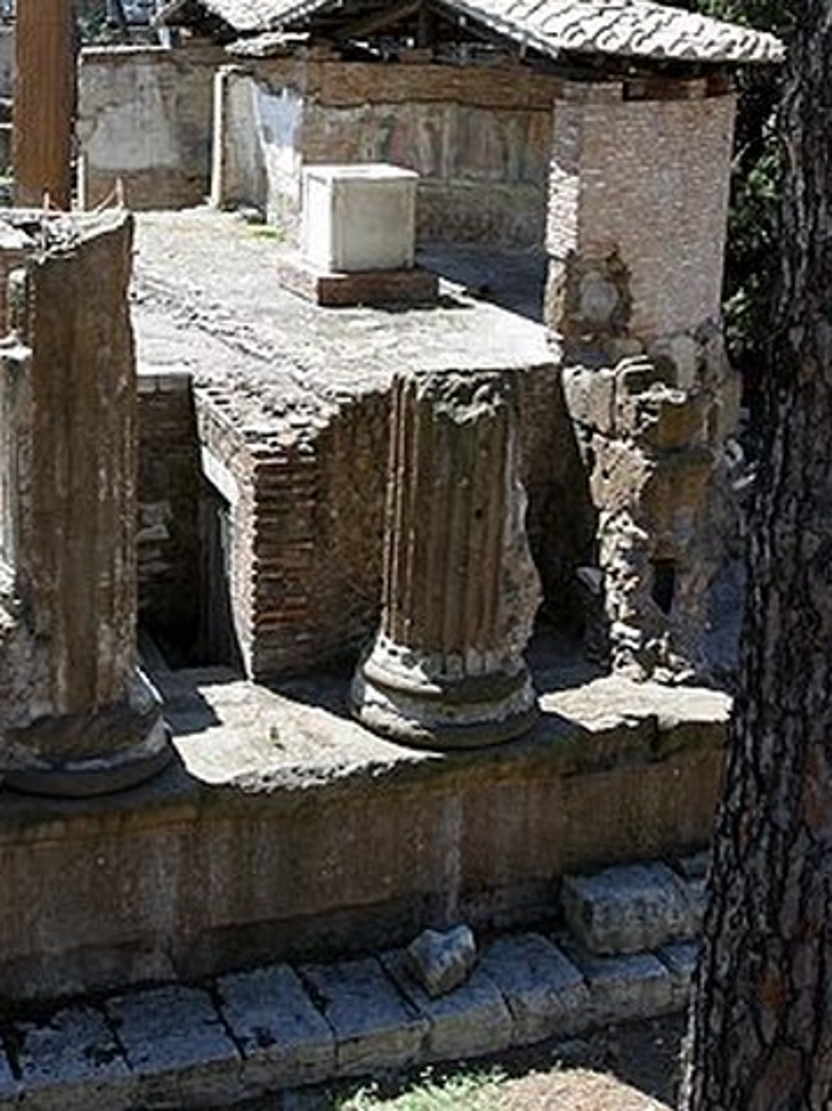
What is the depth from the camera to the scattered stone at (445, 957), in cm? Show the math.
Edge pixels: (442, 927), (442, 998)
Physical size parallel to the image plane ≈ 27.2 cm
Size in the image = 998 - 927 = 71 px
Focal length ≈ 1780 px
Distance from the camera = focal length · physical size / size in the image = 1780 · 27.2 / 71 = 681.9 cm
